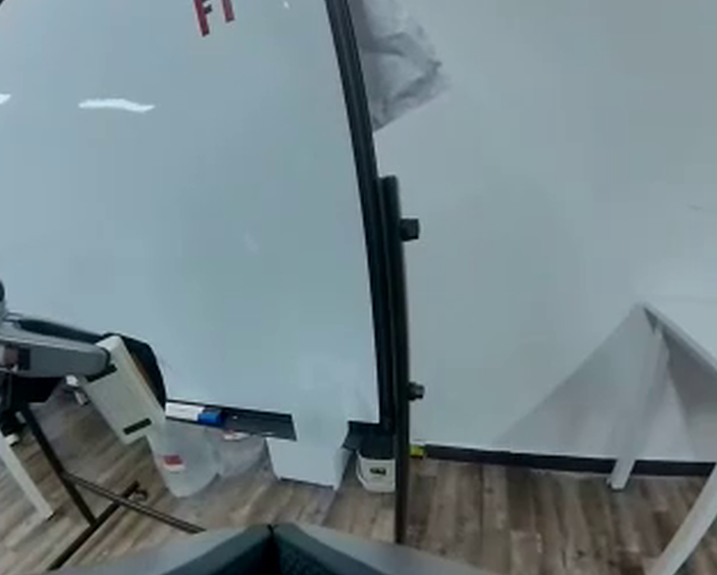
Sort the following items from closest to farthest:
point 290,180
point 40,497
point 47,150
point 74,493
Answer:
point 290,180, point 47,150, point 74,493, point 40,497

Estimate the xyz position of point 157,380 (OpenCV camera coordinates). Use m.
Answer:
(-0.203, 0.091, 0.303)

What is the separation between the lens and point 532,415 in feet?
4.37

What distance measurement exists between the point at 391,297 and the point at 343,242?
0.08m

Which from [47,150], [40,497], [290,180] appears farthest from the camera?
[40,497]

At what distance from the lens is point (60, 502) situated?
112.9cm

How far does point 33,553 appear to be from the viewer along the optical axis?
0.81m

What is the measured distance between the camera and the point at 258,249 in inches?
17.02

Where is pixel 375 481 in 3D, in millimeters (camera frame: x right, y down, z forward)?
(101, 788, 1301)

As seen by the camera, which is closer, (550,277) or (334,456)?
(550,277)

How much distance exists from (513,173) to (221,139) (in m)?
1.00

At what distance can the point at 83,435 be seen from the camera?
168.9 cm

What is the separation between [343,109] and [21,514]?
2.28m

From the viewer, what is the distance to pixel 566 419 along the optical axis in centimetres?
129.8

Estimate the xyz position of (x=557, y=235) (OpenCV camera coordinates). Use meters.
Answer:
(0.656, -0.184, 1.143)

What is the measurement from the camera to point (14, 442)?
5.035 ft

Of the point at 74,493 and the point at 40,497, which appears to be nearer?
the point at 74,493

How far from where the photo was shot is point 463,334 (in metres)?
1.31

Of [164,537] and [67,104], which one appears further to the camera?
[164,537]

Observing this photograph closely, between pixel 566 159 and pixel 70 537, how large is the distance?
2.48 meters

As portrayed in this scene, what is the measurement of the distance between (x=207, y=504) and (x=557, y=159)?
1876 millimetres

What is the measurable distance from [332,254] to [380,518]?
122.2 cm

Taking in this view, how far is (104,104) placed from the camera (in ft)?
1.36
